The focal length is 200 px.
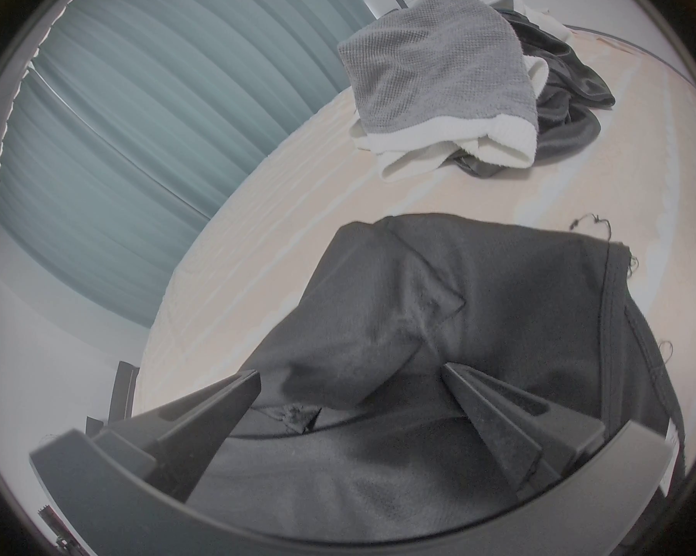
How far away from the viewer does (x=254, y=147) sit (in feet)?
3.305

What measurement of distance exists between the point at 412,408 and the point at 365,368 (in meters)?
0.029

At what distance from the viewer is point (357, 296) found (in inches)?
4.22

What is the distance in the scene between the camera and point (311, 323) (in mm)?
117

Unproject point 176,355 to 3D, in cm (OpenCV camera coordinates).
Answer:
(-34.5, 15.8, 30.9)

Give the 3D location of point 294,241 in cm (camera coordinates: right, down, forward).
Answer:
(-6.1, -4.2, 22.0)

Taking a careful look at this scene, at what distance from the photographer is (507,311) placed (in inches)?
2.75

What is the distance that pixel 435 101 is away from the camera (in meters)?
0.121

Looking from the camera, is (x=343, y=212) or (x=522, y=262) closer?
(x=522, y=262)

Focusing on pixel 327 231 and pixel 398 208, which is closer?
pixel 398 208

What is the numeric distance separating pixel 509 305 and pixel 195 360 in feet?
1.172

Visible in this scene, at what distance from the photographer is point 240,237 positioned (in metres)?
0.362

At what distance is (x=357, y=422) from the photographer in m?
0.084

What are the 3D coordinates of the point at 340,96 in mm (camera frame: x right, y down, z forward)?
(-27, -745, 638)

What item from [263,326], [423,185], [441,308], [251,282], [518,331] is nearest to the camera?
[518,331]

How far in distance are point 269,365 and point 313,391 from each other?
37 millimetres

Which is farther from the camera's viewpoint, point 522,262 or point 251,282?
point 251,282

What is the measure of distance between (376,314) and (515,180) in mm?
130

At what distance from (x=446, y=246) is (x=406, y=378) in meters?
0.070

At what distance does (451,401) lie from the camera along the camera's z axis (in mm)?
73

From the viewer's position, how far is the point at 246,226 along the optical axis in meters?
0.378

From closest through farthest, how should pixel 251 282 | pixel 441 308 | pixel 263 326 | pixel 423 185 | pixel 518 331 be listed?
pixel 518 331 → pixel 441 308 → pixel 423 185 → pixel 263 326 → pixel 251 282

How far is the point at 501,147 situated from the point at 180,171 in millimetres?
1497
